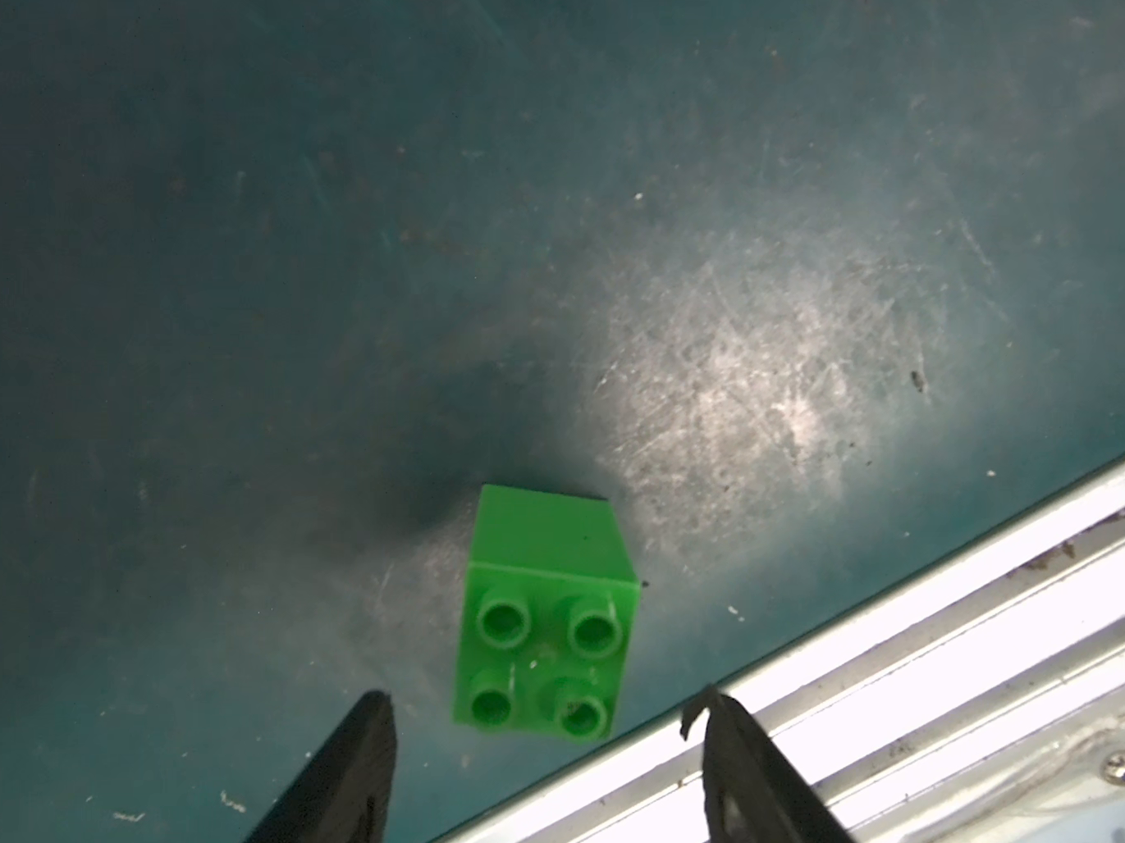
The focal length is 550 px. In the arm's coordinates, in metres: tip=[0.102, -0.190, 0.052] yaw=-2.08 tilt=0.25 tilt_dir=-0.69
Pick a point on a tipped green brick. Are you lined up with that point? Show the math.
Tipped green brick: at (546, 613)
Where the gripper would land: (547, 727)
Gap right in the picture ~ 0.001 m
Gap up in the picture ~ 0.019 m
Picture right, in the arm's axes = (cos(yaw), sin(yaw)) = (cos(-2.08), sin(-2.08)) = (-0.487, -0.873)
Picture up, in the arm's axes = (-sin(yaw), cos(yaw)) = (0.873, -0.487)
Move = gap right * picture right + gap up * picture up = 0.001 * (-0.487, -0.873) + 0.019 * (0.873, -0.487) = (0.016, -0.010) m
New position = tip + move = (0.102, -0.190) + (0.016, -0.010) = (0.118, -0.200) m
Length of the move = sqrt(0.016**2 + (-0.010)**2) = 0.019 m
Lined up (within 0.02 m)? 0.019 < 0.02, so yes
